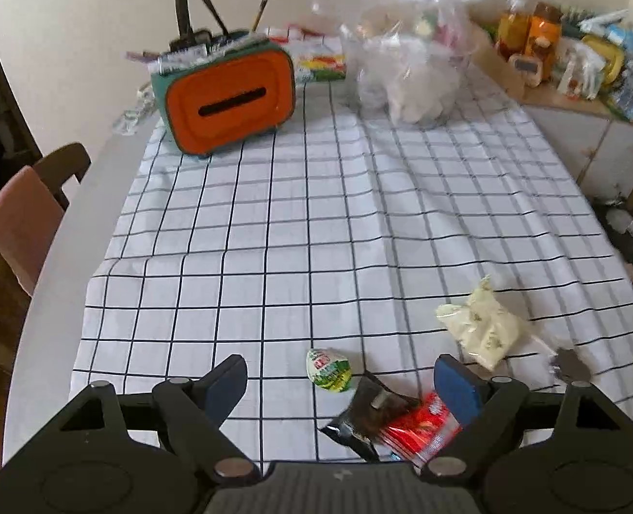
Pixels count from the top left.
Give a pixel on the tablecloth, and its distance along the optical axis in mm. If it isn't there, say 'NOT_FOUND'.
(x=326, y=222), 421 millimetres

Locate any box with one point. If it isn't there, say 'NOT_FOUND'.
(x=229, y=96)

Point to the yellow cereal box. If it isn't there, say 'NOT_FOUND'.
NOT_FOUND

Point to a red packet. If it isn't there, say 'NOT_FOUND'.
(x=418, y=431)

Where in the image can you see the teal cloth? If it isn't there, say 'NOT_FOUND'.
NOT_FOUND

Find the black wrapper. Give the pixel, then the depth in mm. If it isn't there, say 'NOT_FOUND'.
(x=369, y=411), 262 millimetres

